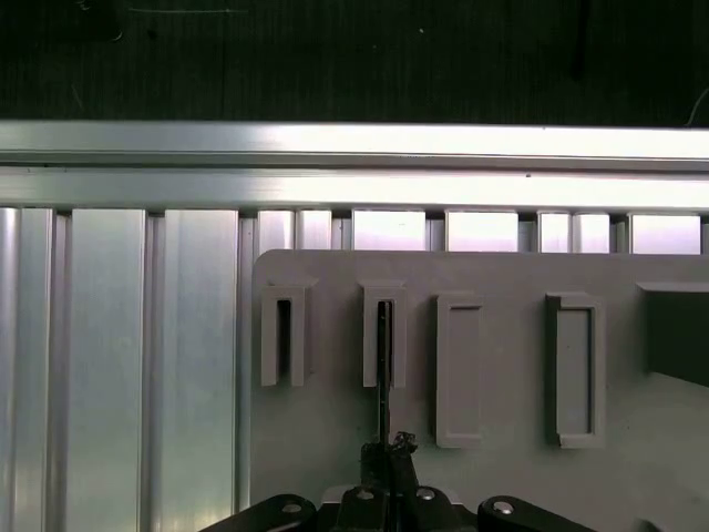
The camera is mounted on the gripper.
**Question:** In the actual world, the point at (238, 375) is how far from the point at (634, 471)? (in millimeters) No need to be exact.
**Answer:** ~168 mm

**Question:** If I drew a straight line from the point at (267, 435) to the point at (492, 78), how long would it be? (in millimeters) No need to be exact.
**Answer:** ~1053 mm

**Question:** What's the distance to the point at (634, 471) from the camera position? (in millimeters) No need to be exact.
**Answer:** ~179 mm

**Question:** distance from camera to the point at (238, 375)? (in millimeters) No need to be exact.
**Answer:** ~184 mm

